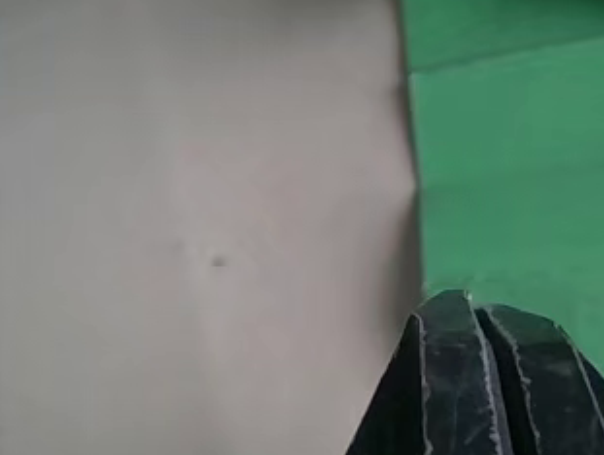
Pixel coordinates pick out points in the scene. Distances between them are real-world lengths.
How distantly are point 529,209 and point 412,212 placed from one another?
26 millimetres

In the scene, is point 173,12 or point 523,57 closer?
point 523,57

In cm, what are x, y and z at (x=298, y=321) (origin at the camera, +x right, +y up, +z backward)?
(0.0, -2.0, -16.3)

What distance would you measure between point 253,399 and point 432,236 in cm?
5.0

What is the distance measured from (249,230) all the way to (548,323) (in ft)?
0.34

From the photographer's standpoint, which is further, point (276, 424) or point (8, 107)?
point (8, 107)

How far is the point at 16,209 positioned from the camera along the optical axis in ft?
0.66

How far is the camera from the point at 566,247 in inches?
5.83

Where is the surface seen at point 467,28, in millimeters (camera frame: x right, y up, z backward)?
(41, 50, -185)

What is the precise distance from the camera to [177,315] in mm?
173

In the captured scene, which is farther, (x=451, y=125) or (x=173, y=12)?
(x=173, y=12)

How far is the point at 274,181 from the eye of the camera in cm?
18.2

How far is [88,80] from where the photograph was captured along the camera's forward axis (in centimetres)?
21.2

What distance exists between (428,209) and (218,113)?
0.06 m

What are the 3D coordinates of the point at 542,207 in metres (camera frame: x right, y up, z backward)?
(0.051, 0.004, -0.156)

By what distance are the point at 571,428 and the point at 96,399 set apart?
126mm

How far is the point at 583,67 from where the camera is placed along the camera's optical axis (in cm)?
17.0

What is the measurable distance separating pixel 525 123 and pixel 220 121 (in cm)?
7.6

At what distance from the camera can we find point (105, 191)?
19.3 cm

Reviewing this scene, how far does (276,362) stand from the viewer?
0.16m

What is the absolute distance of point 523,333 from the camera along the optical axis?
0.08m
